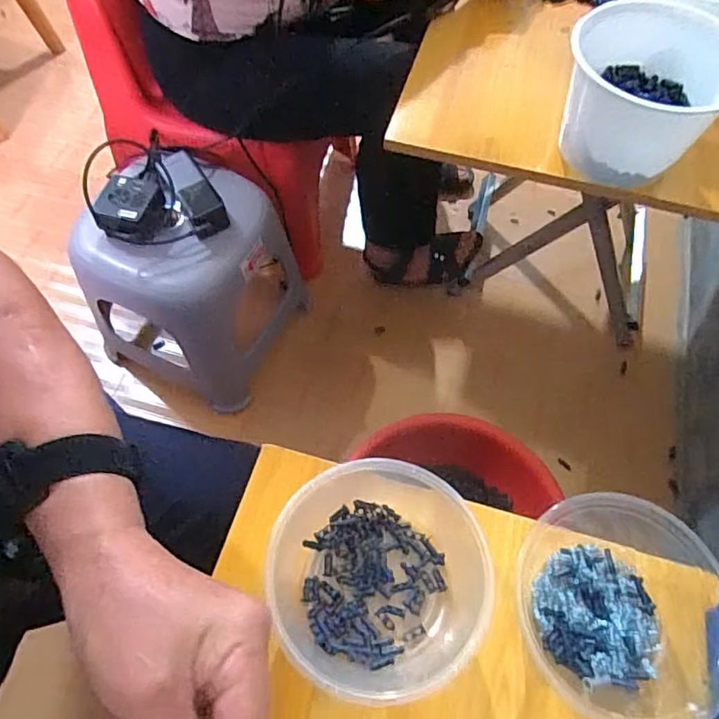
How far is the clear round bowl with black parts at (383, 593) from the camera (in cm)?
37.9
